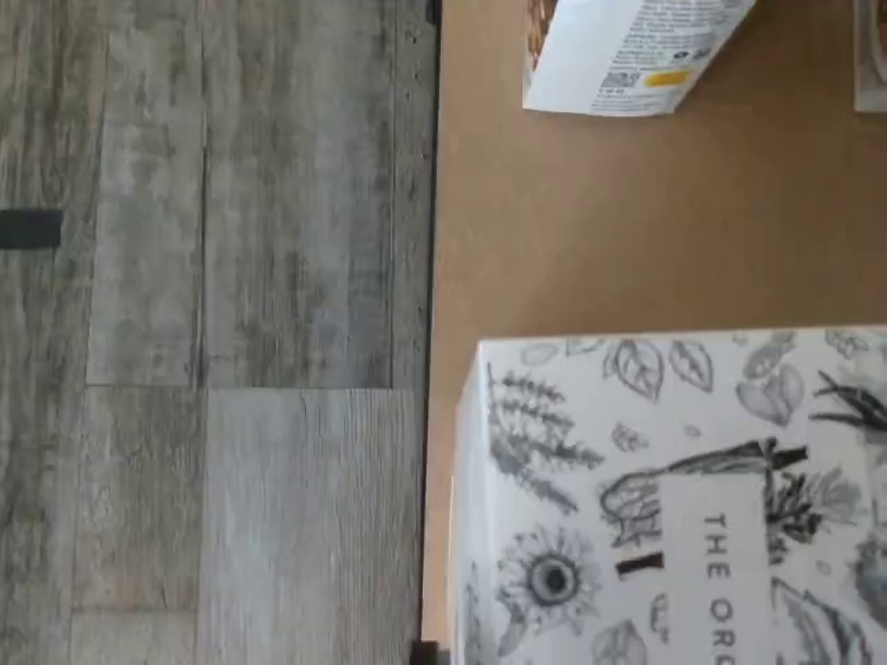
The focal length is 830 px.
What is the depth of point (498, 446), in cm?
12.3
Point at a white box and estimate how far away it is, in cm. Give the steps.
Location: (624, 58)
Endpoints: (525, 58), (713, 58)
Size in pixels = 713 − 525 = 188 px
Real size ≈ 6.1 cm
Depth = focal length × real size ÷ size in pixels = 830 × 6.1 ÷ 188 = 26.9 cm
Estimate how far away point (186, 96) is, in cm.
39.1
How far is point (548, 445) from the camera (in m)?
0.122
